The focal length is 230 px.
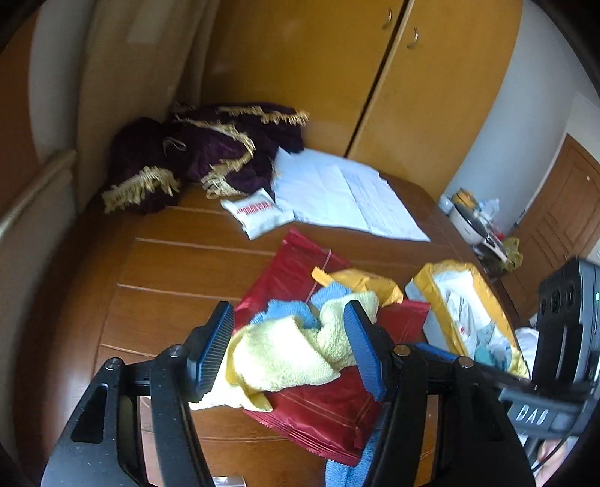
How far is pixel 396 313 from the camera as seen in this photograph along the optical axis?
0.19m

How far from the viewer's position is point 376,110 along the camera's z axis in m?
0.48

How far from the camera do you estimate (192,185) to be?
315 mm

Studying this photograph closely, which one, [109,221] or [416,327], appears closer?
[416,327]

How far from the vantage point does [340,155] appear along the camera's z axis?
58.6 cm

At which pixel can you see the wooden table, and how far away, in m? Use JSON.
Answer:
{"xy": [169, 269], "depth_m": 0.210}

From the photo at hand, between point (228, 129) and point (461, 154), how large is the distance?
73.8cm

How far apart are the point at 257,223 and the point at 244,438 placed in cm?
23.1

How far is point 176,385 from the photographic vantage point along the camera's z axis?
5.5cm

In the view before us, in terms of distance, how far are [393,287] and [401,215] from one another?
0.27m

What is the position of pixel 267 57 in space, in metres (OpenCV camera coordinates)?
(-0.046, -0.409, 0.380)

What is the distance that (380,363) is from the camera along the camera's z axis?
69 mm

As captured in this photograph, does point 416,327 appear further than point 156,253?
No

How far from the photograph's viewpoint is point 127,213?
0.797ft

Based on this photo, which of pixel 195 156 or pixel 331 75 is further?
pixel 331 75

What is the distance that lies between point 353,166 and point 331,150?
7.7 centimetres

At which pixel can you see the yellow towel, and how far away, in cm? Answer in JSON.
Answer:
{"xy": [285, 356], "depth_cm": 11.3}

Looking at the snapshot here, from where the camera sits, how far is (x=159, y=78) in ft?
0.77

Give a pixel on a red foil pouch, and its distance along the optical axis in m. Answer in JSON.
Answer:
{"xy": [326, 412], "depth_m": 0.108}

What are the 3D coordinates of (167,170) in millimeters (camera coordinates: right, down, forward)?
(-154, -95, 254)
